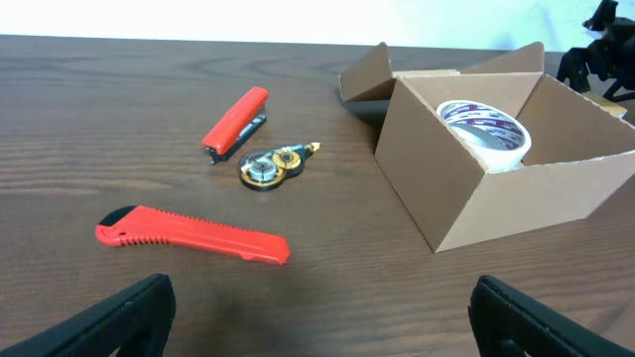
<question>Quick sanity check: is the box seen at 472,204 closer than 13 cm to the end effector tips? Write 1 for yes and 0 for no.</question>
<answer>0</answer>
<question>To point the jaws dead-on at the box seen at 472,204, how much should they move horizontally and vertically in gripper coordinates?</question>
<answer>11.5 cm to the right / 5.1 cm down</answer>
